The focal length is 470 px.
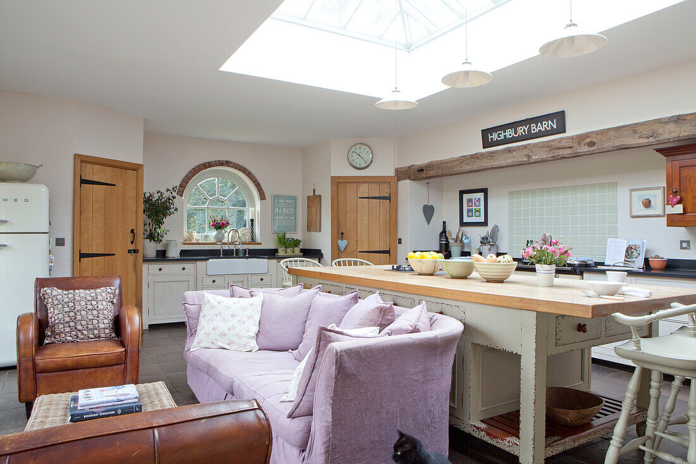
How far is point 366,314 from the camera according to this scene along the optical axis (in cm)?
245

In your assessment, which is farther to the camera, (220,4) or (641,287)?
(220,4)

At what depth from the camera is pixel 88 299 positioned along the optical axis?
11.3ft

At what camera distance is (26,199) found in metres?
4.16

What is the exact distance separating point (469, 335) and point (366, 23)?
3304 millimetres

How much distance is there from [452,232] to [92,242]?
14.5 ft

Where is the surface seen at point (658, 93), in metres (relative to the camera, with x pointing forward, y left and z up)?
(3.83, -2.52, 1.12)

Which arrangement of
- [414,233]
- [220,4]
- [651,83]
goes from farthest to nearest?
[414,233], [651,83], [220,4]

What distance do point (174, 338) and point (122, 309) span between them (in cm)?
207

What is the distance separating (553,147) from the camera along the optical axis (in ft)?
15.0

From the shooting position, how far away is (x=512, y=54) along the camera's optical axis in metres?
3.83

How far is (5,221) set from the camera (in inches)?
160

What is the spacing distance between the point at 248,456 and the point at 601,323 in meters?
1.95

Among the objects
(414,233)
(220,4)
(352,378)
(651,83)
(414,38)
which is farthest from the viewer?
(414,233)

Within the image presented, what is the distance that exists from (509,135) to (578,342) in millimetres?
3221

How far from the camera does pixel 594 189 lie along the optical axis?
15.7ft

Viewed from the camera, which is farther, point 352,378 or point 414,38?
point 414,38

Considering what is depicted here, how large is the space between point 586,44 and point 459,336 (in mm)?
1684

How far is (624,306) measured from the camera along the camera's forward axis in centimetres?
201

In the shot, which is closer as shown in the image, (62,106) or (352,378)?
(352,378)

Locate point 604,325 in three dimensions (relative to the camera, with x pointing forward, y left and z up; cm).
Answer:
(234, -127, -46)

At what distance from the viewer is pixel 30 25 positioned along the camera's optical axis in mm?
3229

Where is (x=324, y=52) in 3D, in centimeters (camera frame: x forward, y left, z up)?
(444, 22, 169)
